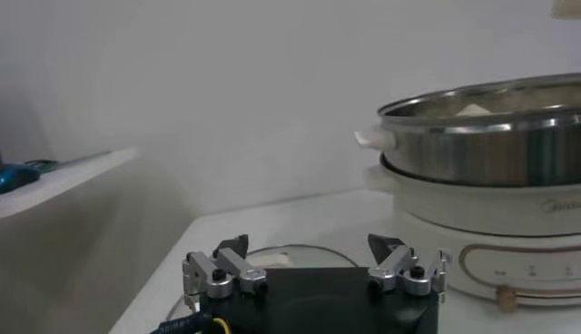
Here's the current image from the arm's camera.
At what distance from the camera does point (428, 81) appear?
0.682 m

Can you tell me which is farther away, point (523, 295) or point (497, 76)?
Point (497, 76)

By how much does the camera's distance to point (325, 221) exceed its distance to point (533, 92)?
0.156 m

